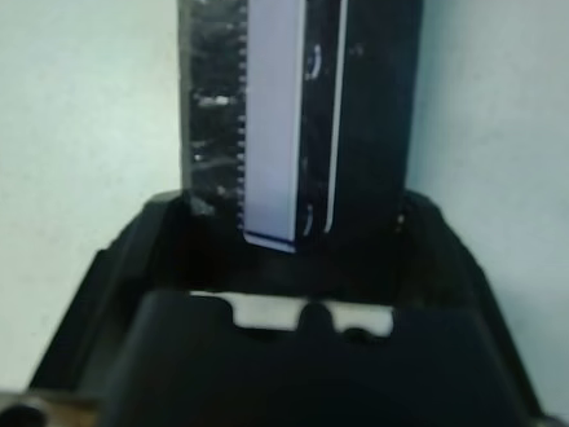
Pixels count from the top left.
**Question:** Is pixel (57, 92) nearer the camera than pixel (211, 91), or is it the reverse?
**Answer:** pixel (211, 91)

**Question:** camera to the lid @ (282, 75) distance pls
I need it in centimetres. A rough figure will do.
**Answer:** approximately 9 cm

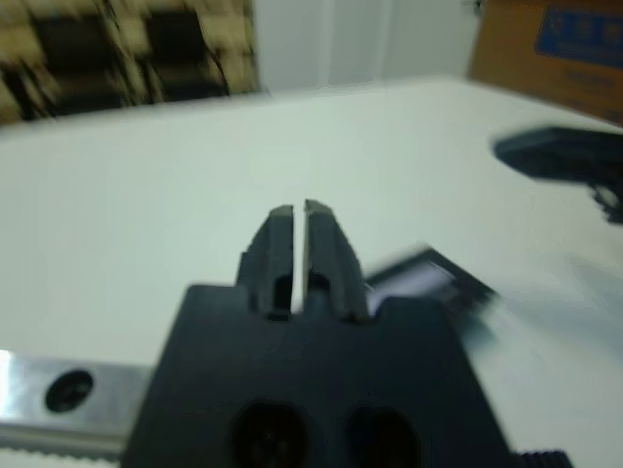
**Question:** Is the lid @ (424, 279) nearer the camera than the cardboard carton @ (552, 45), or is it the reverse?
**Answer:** the lid

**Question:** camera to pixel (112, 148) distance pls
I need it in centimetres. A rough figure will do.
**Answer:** approximately 42 cm

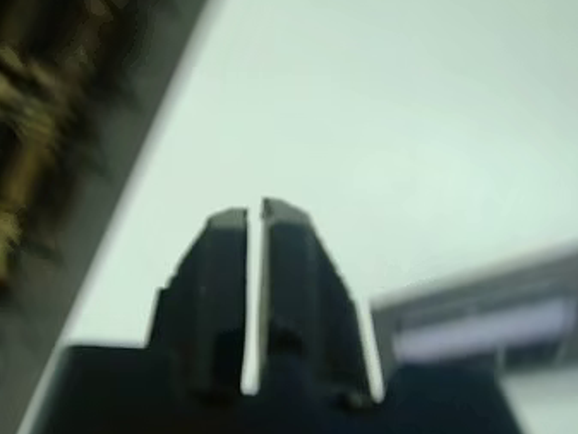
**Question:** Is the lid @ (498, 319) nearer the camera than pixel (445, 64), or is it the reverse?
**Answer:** the lid @ (498, 319)

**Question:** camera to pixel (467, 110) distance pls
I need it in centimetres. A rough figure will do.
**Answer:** approximately 35 cm

